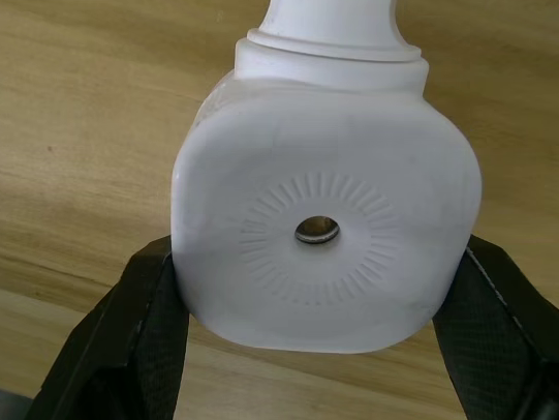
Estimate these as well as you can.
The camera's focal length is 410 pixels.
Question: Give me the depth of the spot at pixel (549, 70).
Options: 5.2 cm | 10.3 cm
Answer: 10.3 cm

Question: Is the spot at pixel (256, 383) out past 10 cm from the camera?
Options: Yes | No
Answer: Yes

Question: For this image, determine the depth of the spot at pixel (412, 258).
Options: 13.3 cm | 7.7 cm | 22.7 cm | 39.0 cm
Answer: 7.7 cm

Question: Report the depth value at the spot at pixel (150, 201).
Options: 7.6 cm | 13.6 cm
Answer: 13.6 cm

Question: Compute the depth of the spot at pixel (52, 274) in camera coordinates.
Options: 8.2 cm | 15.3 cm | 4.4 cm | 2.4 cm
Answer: 15.3 cm

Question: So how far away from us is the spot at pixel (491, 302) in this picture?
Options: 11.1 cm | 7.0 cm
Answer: 7.0 cm

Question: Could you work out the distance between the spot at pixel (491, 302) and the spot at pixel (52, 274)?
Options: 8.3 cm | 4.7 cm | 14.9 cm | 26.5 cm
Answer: 14.9 cm

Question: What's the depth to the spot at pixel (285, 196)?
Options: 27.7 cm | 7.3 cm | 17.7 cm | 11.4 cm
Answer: 7.3 cm

